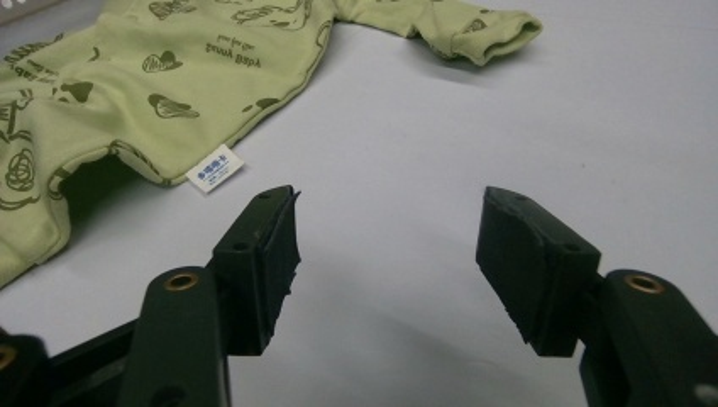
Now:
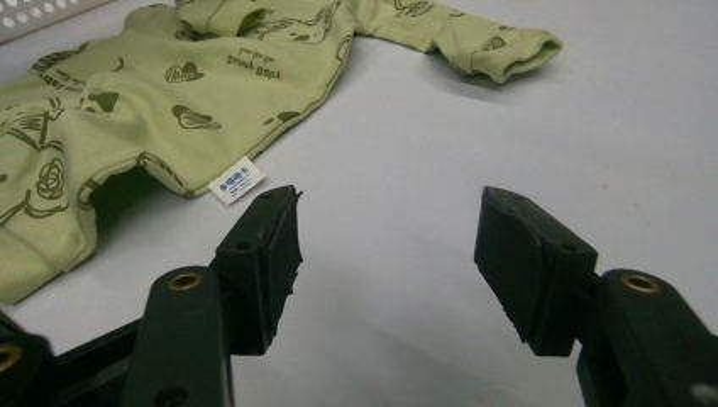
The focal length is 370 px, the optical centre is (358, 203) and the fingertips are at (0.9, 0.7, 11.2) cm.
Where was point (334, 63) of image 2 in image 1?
[314, 49]
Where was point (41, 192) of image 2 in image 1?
[11, 184]
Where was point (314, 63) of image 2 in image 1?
[294, 50]
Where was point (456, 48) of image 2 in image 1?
[436, 31]
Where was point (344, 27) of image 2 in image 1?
[324, 13]
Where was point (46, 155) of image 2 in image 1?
[15, 145]
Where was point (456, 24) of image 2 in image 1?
[437, 8]
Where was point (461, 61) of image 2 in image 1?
[441, 45]
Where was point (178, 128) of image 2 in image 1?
[155, 117]
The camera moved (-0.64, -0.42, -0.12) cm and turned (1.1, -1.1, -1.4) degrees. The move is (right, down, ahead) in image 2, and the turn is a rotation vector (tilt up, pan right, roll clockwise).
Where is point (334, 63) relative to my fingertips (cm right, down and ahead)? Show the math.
Match in image 1: (314, 49)
Lens distortion: small
Corrected for the turn = (314, 49) rotated by (-1.1, 1.1, 1.4) degrees = (325, 57)
Disparity in x = 325 - 334 = -9 px, too small to triangulate
Depth ~ 26.0 cm
Right of the camera = (x - centre x) * depth / focal length = (334 - 358) * 26.0 / 370 = -1.7 cm
Down from the camera = (y - centre y) * depth / focal length = (63 - 203) * 26.0 / 370 = -9.8 cm
From the fingertips = (right, down, depth) - fingertips = (-1.7, -9.8, 26.0) - (0.9, 0.7, 11.2) = (-2.6, -10.5, 14.8) cm
Between the fingers? no
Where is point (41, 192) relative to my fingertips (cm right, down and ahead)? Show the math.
Match in image 1: (11, 184)
Lens distortion: small
Corrected for the turn = (11, 184) rotated by (-1.1, 1.1, 1.4) degrees = (25, 183)
Disparity in x = 25 - 41 = -16 px
Pixels from centre = 25 - 358 = -333 px
Depth = (focal length * move right - pixels from centre * move ahead) / disparity = (370 * (-0.64) - (-333) * (-0.12)) / (-16) = (-236.8 - 39.96) / (-16) = -276.76 / (-16) = 17.3 cm
Right of the camera ~ -15.0 cm
Down from the camera ~ -0.5 cm
From the fingertips = (right, down, depth) - fingertips = (-15.0, -0.5, 17.3) - (0.9, 0.7, 11.2) = (-15.9, -1.2, 6.1) cm
Between the fingers? no
